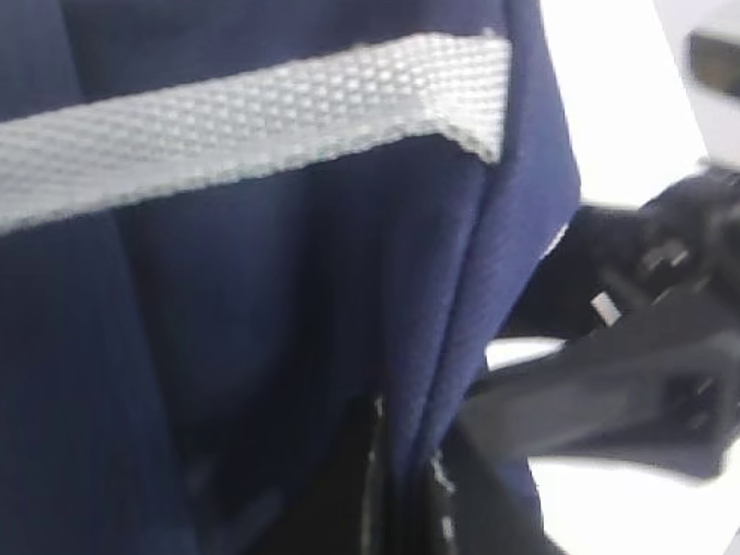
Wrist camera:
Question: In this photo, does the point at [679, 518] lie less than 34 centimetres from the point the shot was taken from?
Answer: no

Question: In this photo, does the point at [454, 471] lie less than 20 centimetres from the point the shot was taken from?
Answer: yes

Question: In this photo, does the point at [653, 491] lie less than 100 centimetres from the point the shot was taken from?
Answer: yes

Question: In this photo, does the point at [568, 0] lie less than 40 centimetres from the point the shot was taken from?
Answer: no

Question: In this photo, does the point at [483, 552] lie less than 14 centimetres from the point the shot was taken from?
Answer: yes

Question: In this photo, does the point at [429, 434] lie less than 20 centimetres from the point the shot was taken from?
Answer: yes

